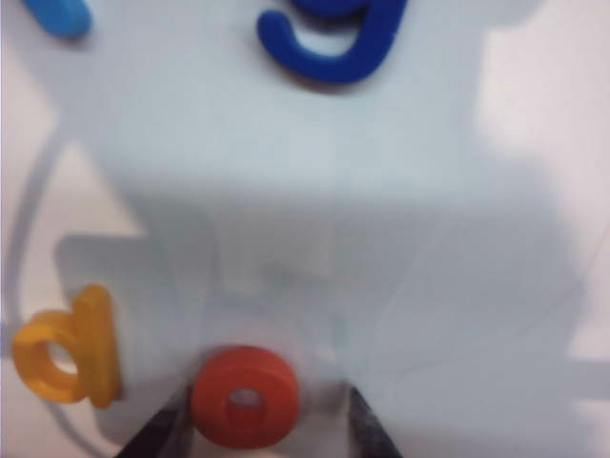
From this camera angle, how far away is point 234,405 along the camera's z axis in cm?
10.0

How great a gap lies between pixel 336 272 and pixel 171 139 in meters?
0.042

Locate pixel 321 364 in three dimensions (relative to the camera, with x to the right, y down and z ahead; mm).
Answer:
(3, 32, 100)

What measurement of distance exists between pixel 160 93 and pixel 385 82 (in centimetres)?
4.0

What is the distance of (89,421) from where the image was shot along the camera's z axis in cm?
11.3

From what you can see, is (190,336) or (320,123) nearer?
(320,123)

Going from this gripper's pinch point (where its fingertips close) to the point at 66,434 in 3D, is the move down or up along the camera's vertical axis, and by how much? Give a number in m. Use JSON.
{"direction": "down", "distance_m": 0.018}

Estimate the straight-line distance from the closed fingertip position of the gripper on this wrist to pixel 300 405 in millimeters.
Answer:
13

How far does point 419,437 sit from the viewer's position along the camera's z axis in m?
0.106

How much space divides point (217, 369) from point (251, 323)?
0.038 feet

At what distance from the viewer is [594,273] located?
8.6cm

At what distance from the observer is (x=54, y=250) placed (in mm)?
93

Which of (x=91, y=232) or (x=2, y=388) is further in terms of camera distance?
(x=2, y=388)

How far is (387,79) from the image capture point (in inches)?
2.93

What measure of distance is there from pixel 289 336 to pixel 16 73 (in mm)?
74

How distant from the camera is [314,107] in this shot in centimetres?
7.7

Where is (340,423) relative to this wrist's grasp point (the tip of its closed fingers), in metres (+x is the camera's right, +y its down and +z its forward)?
(0.016, 0.011, 0.010)

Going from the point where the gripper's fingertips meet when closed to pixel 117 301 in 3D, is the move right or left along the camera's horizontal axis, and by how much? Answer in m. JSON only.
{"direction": "left", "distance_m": 0.034}

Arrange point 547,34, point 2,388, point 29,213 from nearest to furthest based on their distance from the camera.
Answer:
point 547,34 → point 29,213 → point 2,388

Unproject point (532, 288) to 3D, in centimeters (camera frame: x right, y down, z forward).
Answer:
(4.5, 1.2, 8.8)

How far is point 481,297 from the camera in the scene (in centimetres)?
9.0

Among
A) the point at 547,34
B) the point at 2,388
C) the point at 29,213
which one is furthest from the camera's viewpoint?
the point at 2,388

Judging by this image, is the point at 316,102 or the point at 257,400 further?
the point at 257,400

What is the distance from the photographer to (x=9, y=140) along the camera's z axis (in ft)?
0.276

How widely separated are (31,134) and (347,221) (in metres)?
0.063

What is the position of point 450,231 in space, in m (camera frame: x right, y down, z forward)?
(0.027, 0.001, 0.085)

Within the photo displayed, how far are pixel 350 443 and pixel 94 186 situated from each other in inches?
3.16
